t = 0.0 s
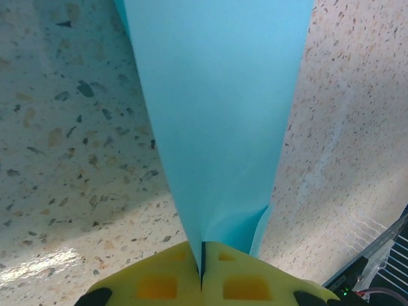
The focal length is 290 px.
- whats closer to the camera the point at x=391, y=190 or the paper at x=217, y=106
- The paper at x=217, y=106
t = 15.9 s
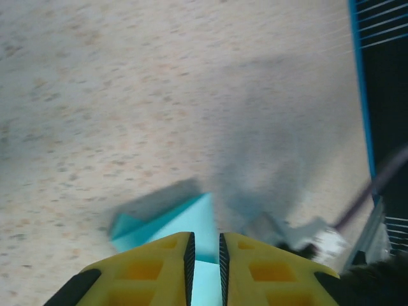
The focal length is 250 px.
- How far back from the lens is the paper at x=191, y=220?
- ~7.4 inches
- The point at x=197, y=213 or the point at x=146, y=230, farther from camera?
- The point at x=197, y=213
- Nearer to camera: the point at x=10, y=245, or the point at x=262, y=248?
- The point at x=262, y=248
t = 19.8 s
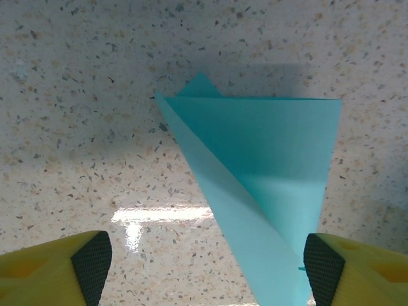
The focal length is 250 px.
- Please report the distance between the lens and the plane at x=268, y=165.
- ~4.9 inches
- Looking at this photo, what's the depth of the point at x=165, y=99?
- ~4.9 inches
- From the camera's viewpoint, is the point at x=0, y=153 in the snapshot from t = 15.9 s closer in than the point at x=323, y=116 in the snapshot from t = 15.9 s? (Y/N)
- Y
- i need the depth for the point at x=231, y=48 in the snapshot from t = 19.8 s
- ~4.9 inches
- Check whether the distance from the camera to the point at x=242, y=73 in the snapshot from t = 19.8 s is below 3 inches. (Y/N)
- N
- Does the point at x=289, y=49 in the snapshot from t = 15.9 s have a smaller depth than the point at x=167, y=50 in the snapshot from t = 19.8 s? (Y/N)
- N
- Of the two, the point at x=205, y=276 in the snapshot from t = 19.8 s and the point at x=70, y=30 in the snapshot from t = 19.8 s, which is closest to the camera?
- The point at x=70, y=30 in the snapshot from t = 19.8 s
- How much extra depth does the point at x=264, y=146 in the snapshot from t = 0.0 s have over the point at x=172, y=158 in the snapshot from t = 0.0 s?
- ~1.3 inches
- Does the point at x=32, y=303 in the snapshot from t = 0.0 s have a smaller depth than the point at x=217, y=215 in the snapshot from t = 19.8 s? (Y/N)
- Y
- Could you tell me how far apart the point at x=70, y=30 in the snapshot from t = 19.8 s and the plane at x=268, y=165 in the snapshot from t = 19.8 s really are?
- ~4.5 inches
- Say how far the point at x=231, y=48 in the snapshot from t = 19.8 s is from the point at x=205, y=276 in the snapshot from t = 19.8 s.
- ~5.4 inches
